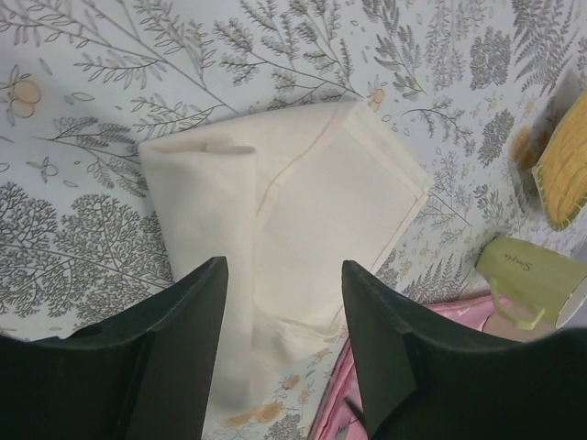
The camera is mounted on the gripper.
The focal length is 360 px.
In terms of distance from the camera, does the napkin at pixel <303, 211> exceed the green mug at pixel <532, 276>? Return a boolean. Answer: False
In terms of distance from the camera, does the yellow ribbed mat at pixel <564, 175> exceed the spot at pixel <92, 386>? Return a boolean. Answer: True
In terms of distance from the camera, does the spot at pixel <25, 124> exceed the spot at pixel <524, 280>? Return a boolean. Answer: False
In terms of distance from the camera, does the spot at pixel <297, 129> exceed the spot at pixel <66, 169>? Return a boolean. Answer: True
